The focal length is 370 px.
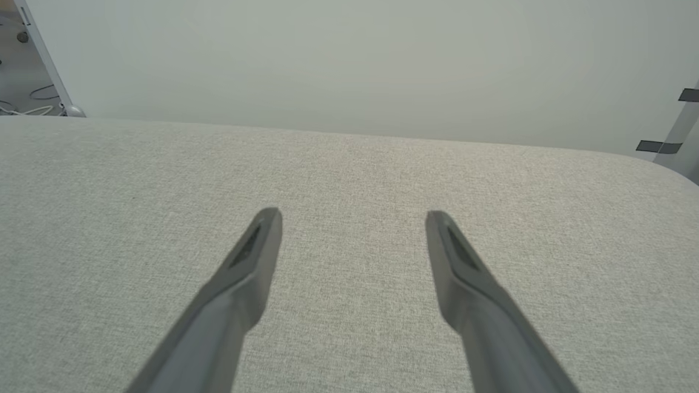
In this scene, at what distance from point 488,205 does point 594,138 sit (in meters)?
0.41

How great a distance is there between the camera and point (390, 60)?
60.0cm

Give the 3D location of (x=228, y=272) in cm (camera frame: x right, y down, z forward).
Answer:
(-2.8, 1.8, 8.3)

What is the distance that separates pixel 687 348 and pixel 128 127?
60.0 centimetres

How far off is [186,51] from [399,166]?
1.667 feet

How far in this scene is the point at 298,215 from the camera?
321 millimetres

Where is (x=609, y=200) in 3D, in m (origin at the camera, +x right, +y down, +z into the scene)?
(0.258, 0.004, 0.361)

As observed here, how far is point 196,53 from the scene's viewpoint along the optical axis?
0.66 meters

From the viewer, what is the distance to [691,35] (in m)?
0.50

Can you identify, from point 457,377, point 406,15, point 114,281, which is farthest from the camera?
point 406,15

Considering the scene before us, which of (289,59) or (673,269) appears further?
(289,59)

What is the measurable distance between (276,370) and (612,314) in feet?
0.75

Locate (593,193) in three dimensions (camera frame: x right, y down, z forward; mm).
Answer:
(247, -3, 368)

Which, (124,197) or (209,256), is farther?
(124,197)

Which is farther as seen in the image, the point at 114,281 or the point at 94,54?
the point at 94,54

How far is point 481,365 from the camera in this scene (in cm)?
6.9

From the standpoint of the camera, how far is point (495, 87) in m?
0.60

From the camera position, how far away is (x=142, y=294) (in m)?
0.25

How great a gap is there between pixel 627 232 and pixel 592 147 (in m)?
0.37

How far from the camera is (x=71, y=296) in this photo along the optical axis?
0.25 metres

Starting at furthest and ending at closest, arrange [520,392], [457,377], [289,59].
1. [289,59]
2. [457,377]
3. [520,392]

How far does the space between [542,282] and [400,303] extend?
0.11 m

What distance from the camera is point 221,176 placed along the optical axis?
0.36 m
